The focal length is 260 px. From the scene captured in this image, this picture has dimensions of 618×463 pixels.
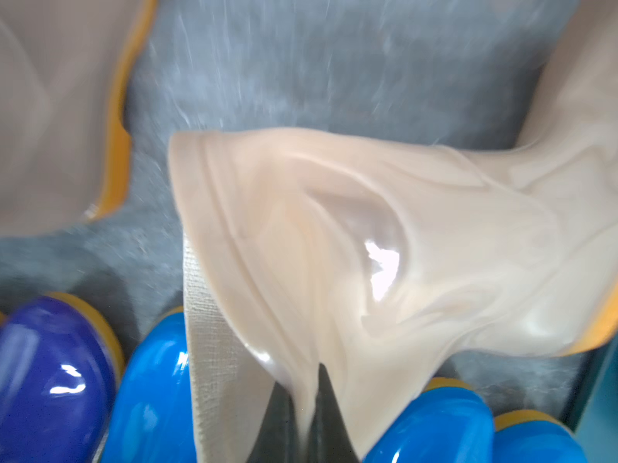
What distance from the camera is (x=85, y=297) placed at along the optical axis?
219mm

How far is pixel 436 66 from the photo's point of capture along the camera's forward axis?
0.659ft

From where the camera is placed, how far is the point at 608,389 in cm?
24.9

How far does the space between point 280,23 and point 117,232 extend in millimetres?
201

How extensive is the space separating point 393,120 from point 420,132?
24 millimetres

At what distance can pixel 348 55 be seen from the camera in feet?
0.65

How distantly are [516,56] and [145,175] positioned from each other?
301 millimetres

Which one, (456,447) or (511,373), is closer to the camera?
(456,447)

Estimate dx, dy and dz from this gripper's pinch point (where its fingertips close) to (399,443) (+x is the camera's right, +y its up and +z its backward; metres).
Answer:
(0.077, -0.113, -0.122)

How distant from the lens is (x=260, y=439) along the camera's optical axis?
0.202 feet

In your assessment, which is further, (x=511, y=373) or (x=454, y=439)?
(x=511, y=373)

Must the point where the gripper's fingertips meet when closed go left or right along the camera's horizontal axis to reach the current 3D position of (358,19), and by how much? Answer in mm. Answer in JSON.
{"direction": "right", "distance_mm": 39}

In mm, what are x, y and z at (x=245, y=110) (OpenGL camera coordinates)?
(-50, 87, -199)

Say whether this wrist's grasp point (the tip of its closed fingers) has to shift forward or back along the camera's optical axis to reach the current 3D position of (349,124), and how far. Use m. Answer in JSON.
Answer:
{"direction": "forward", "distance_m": 0.110}

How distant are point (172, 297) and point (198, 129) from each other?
0.440 ft

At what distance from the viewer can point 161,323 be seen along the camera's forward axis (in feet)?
0.65

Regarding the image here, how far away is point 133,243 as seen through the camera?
8.37 inches

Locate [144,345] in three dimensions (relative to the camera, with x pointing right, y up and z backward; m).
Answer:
(-0.127, -0.082, -0.195)

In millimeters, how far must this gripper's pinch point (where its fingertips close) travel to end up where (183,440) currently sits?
161

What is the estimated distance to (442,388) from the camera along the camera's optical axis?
0.22 metres

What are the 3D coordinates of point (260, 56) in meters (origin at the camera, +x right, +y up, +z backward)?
(-0.037, 0.123, -0.193)

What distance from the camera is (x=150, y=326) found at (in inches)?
8.91

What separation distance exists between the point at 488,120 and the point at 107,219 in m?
0.32

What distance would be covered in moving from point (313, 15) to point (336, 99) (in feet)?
0.19
